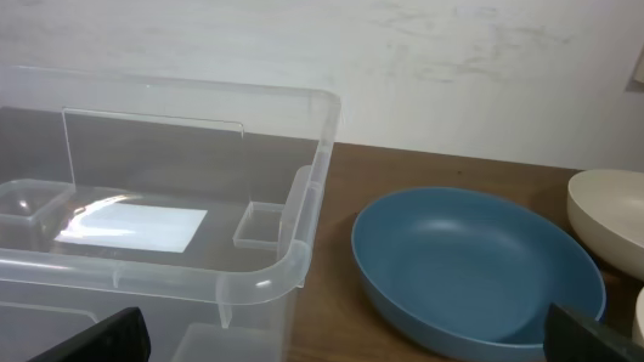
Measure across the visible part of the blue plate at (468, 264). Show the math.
Real size ≈ 18.5 cm
Edges: (356, 258), (604, 297)
Size in the image = √((604 - 356)² + (297 - 258)²) = 251 px
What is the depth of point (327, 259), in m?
0.374
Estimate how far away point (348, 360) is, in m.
0.280
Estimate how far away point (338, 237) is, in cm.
40.6
